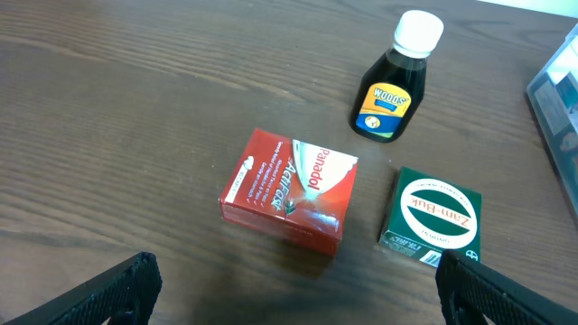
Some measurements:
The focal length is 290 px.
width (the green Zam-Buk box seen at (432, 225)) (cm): 6.3
